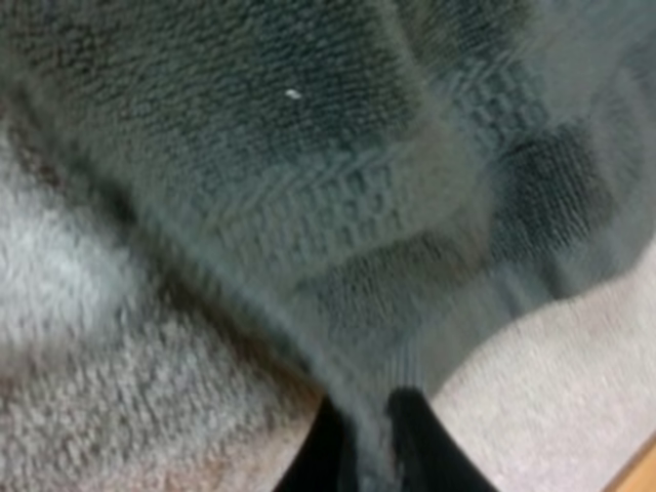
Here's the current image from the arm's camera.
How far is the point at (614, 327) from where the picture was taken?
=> Looks like 0.229m.
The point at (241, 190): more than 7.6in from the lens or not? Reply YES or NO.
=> NO
